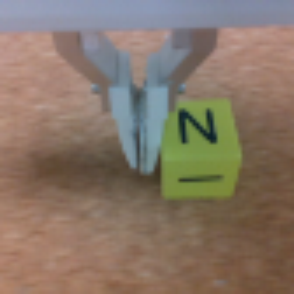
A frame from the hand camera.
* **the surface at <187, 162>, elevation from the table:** 0.9 in
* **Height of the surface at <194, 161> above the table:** 1.0 in
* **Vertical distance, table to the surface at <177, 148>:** 0.7 in
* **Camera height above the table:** 6.4 in
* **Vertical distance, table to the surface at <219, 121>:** 1.3 in
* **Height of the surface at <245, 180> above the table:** 0.0 in
